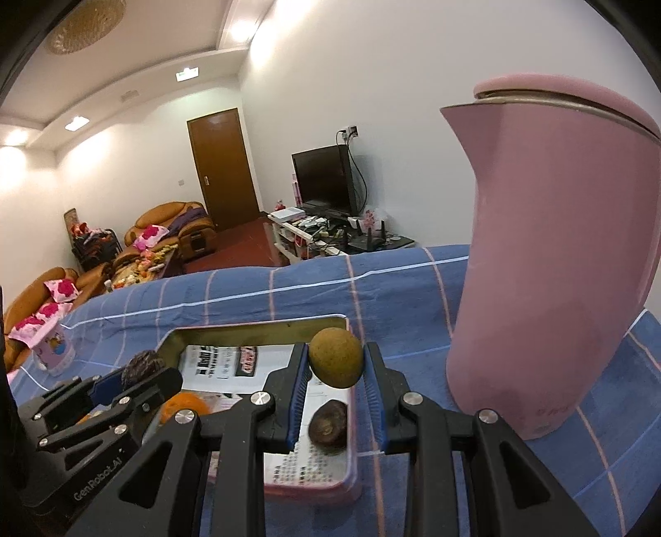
Which sits in front relative to the camera, the spot at <226, 114> or the spot at <429, 453>?
=> spot at <429, 453>
Which of the two, the spot at <359, 78> or the spot at <211, 304>, is further from the camera?
=> spot at <359, 78>
Compute the depth difference, the spot at <350, 81> minus the spot at <366, 487>. Give it in millimeters. Number only.
=> 1039
Distance between the spot at <429, 453> and the spot at <128, 194> please
Give it in millimeters. Number only.
=> 4638
Where along the depth axis is the spot at <128, 194>, counting from the camera (millimeters)? Number only.
=> 2905
What distance is there between the spot at <350, 81> and the spot at <366, 487> (millimeters)? Number only.
=> 1710
